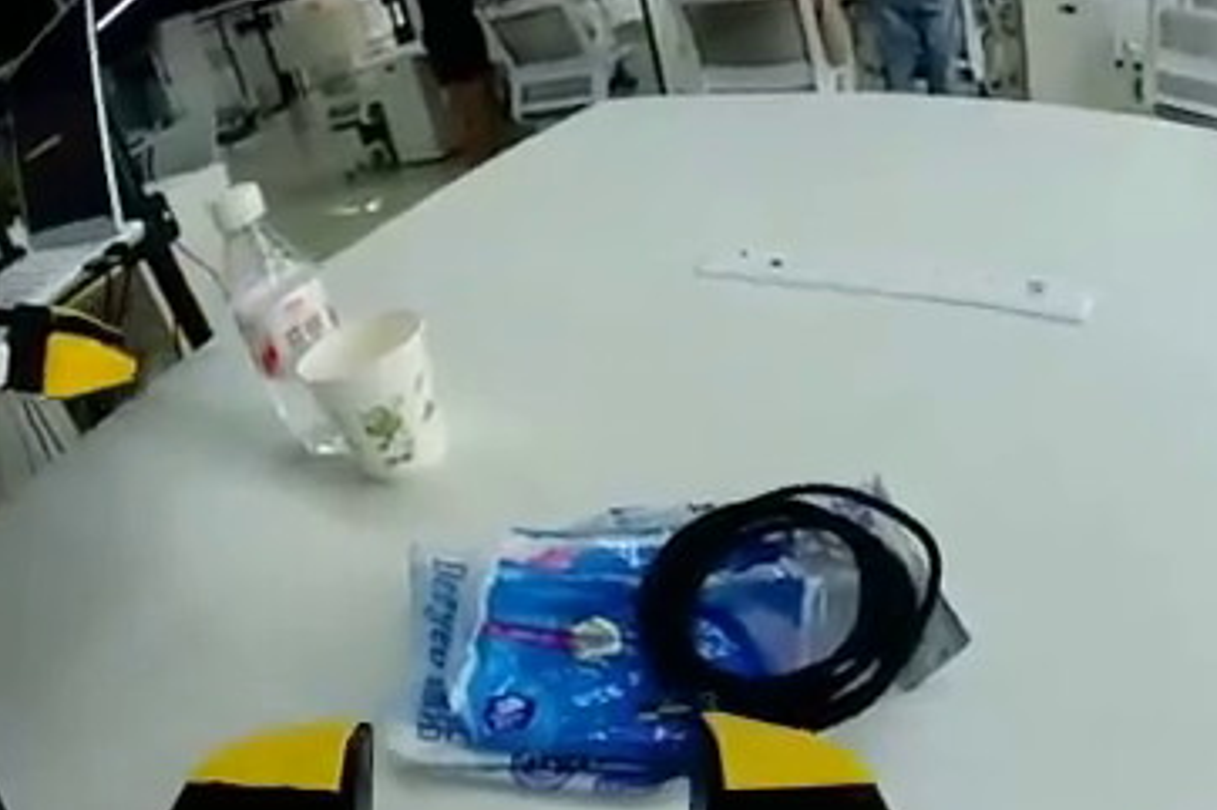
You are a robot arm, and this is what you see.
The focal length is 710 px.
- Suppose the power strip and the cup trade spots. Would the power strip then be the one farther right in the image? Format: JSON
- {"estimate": "no"}
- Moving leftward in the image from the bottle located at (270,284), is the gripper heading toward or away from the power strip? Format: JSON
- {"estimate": "away from"}
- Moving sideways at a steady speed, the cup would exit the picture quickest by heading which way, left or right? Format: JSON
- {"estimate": "left"}
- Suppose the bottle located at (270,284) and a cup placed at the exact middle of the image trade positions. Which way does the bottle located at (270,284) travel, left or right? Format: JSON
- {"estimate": "right"}
